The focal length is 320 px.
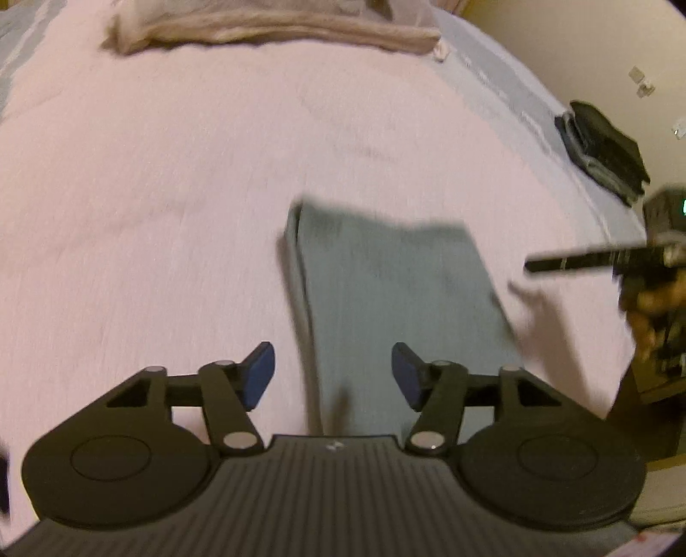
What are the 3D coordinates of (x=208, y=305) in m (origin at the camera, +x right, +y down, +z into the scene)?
(-0.102, 0.020, 0.251)

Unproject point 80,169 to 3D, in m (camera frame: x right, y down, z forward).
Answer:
(-0.295, -0.130, 0.273)

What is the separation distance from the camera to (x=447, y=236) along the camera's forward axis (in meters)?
0.34

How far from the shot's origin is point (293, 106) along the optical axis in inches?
16.00

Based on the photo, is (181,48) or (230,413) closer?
(230,413)

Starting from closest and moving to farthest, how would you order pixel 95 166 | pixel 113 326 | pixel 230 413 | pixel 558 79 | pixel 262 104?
pixel 230 413, pixel 113 326, pixel 95 166, pixel 262 104, pixel 558 79

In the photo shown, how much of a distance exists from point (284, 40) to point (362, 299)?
558mm

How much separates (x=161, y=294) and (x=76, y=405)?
12.4 cm

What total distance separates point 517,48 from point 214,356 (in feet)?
7.50

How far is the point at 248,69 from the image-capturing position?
429 mm

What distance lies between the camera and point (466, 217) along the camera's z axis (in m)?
0.40

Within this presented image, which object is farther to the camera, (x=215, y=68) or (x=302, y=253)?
(x=215, y=68)

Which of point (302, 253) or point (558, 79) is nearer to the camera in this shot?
point (302, 253)

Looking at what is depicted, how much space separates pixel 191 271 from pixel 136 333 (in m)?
0.07

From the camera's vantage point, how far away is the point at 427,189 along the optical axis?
40.3 centimetres

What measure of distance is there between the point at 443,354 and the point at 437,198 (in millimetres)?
219

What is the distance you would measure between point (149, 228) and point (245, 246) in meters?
0.10

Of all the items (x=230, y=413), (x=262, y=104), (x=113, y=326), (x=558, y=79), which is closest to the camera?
(x=230, y=413)

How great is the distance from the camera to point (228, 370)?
0.10m

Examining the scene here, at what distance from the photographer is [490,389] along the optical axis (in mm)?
86

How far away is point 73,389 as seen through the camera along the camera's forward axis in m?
0.19

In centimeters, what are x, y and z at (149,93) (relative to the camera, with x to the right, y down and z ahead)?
(-26.5, -27.0, 35.2)

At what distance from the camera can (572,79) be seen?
4.007 ft
